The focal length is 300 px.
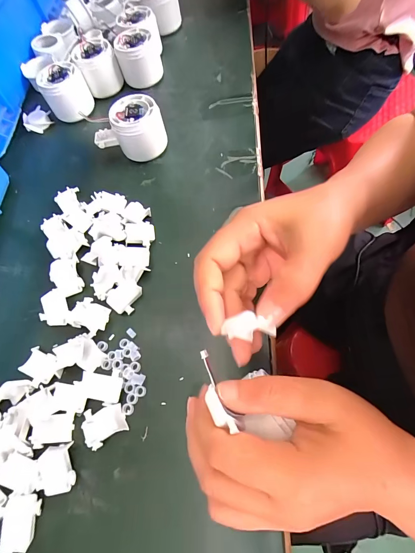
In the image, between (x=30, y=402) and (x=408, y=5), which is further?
(x=408, y=5)

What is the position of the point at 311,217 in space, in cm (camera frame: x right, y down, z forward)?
(6.7, -3.8, 19.0)

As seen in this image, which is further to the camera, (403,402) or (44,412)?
(403,402)

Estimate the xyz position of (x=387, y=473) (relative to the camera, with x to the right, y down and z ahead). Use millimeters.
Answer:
(100, 109, 163)

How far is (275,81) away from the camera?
2.445 feet

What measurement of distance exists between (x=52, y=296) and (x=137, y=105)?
23.2 centimetres

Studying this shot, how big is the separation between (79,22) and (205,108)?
0.292 meters

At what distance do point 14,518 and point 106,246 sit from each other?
0.233 m

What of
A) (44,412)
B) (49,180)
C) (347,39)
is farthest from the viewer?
(347,39)

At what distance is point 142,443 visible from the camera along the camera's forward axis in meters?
0.237

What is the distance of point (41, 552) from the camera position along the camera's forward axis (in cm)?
21.6

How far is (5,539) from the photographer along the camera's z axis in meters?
0.215

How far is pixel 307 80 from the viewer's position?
703mm

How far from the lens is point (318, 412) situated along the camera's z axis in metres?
0.161

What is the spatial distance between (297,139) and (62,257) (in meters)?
0.681

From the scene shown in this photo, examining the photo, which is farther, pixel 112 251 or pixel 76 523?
pixel 112 251

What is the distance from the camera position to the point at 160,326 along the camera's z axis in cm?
27.8

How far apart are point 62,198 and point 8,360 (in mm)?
184

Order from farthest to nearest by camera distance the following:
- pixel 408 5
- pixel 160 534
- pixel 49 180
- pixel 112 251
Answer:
pixel 408 5 > pixel 49 180 > pixel 112 251 > pixel 160 534

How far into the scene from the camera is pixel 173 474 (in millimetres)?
224

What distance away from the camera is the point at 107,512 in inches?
8.69

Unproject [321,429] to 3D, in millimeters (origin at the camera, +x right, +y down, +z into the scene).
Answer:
(62, 83, 161)

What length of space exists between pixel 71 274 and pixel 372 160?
31.4 cm
